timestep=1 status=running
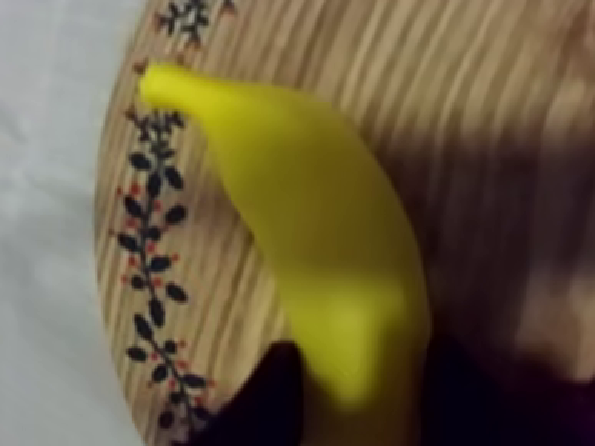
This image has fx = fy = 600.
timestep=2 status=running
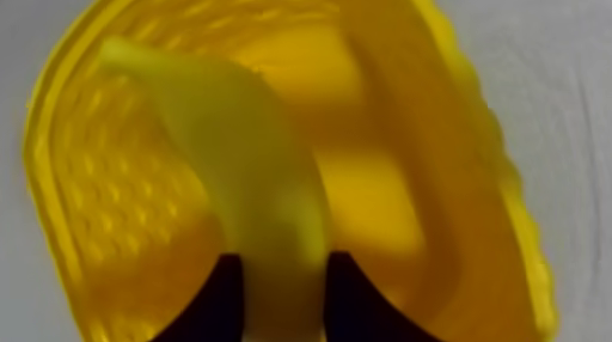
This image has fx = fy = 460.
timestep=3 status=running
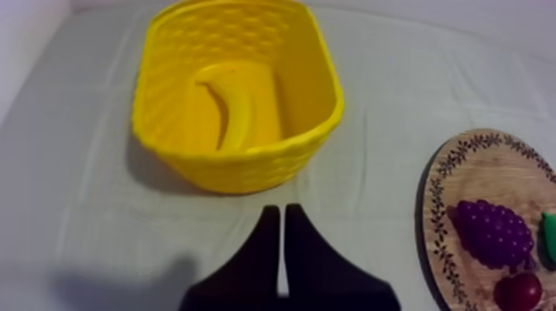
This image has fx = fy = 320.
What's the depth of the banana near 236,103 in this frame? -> Roughly 39.4 cm.
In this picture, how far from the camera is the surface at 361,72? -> About 47.7 cm.
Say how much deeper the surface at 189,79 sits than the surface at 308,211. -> Around 6.3 cm, I think.
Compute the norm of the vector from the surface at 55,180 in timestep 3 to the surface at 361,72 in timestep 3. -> Just about 46.6 cm.
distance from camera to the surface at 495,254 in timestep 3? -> It's 30.2 cm away.
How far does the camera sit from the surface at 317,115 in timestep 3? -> The depth is 33.4 cm.
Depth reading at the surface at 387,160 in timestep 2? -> About 25.7 cm.
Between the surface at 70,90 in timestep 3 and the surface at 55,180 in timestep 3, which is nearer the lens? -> The surface at 55,180 in timestep 3 is closer.
